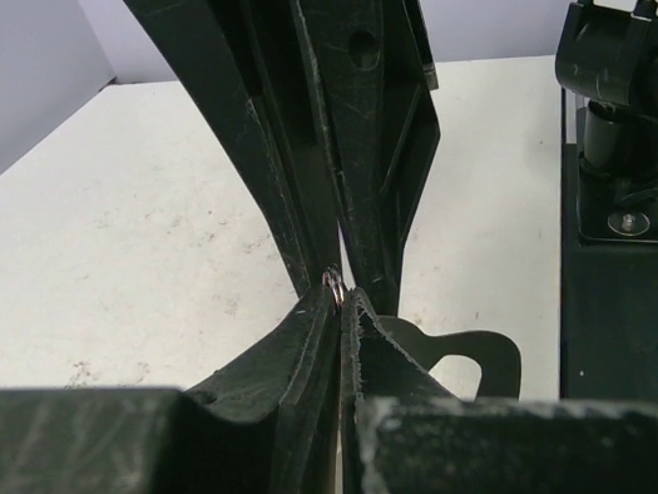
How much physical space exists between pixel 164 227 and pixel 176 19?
17.34 inches

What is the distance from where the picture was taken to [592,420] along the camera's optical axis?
0.031 m

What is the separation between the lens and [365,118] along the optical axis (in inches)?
5.68

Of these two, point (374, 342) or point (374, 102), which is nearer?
point (374, 342)

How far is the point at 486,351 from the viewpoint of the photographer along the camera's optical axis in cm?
36.4

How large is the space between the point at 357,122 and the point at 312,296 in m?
0.049

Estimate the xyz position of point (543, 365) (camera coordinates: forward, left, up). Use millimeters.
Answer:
(347, -140, -77)

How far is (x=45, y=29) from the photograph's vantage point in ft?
2.711

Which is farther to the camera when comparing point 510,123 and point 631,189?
point 510,123

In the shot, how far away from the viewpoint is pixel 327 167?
5.96 inches

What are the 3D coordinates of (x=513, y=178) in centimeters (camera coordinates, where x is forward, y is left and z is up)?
(49.3, -17.1, 6.3)

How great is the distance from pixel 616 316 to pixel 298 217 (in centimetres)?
29.3

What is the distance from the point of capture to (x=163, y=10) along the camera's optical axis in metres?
0.139

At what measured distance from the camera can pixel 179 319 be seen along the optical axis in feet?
1.501

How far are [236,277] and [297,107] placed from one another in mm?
337

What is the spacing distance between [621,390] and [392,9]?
0.918 ft

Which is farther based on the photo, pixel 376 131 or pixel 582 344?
pixel 582 344

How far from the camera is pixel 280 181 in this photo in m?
0.155

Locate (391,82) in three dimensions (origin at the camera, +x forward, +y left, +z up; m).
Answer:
(0.175, -0.021, 0.054)

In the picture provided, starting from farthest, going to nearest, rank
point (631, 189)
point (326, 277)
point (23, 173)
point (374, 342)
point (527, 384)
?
point (23, 173) > point (631, 189) > point (527, 384) > point (326, 277) > point (374, 342)

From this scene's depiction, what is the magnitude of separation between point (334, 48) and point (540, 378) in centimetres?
27.7

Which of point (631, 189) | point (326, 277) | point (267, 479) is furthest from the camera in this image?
point (631, 189)

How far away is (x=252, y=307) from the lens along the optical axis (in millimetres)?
448
